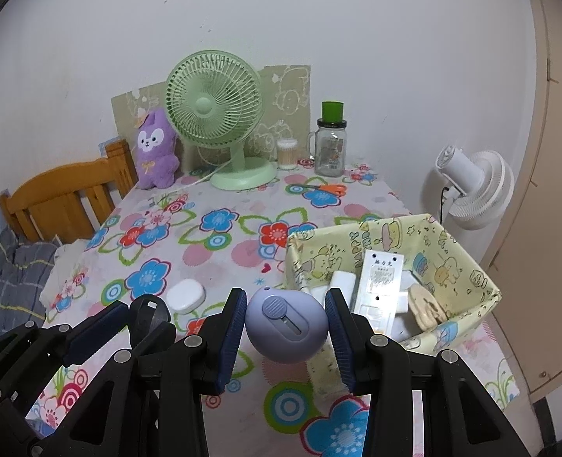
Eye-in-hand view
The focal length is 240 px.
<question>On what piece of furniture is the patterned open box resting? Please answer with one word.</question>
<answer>Table</answer>
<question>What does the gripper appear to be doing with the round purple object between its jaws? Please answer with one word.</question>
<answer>Grasping</answer>
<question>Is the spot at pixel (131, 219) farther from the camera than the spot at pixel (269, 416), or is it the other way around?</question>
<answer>I'd go with the spot at pixel (131, 219).</answer>
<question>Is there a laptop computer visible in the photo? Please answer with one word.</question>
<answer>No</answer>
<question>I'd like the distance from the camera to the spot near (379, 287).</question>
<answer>Somewhere near 22.6 centimeters.</answer>
